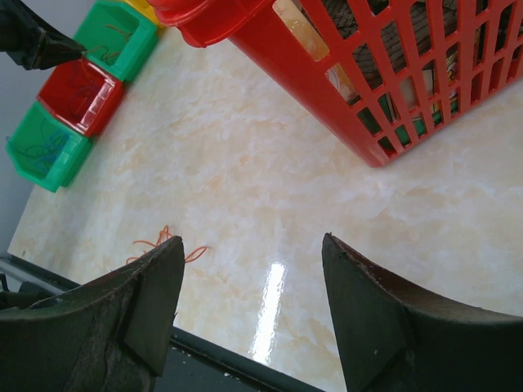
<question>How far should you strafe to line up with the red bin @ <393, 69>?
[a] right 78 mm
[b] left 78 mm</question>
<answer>[a] right 78 mm</answer>
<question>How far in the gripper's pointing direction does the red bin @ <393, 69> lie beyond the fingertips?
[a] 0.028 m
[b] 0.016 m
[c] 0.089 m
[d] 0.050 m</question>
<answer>[c] 0.089 m</answer>
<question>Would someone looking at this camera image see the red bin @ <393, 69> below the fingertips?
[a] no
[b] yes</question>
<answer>[a] no</answer>
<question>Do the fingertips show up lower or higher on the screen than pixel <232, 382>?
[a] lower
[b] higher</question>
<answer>[b] higher</answer>
